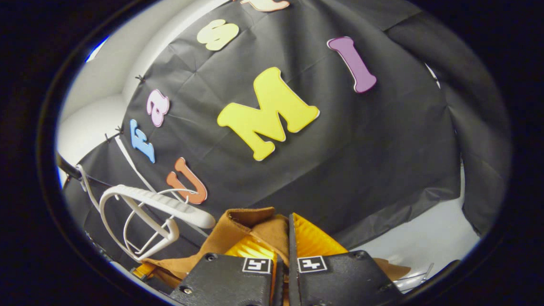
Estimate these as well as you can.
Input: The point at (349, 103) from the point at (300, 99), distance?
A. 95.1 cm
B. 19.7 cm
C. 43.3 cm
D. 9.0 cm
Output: B.
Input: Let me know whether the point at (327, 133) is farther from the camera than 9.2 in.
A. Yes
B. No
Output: A.
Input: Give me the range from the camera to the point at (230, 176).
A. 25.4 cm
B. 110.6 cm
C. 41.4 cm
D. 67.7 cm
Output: D.
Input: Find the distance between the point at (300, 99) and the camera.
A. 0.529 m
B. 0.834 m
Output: A.
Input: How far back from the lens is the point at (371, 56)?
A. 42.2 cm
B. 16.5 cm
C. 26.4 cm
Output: A.
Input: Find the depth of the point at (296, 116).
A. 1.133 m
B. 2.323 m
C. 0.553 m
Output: C.
